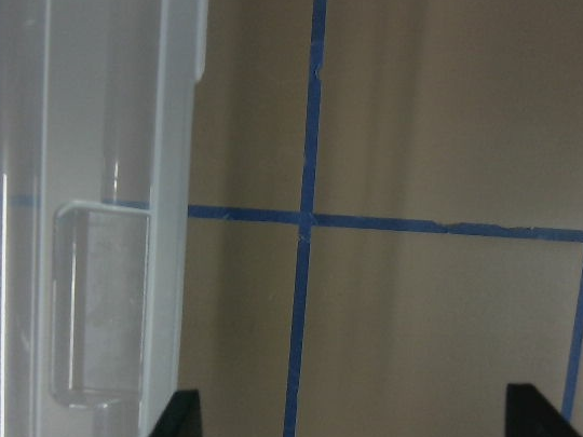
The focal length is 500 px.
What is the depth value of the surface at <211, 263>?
40.2 cm.
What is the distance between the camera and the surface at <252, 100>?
38.5 cm.
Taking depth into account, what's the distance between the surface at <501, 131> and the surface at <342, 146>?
12.7 cm.
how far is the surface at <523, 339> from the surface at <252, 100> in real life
29.9 cm.
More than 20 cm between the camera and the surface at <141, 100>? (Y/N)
Y.
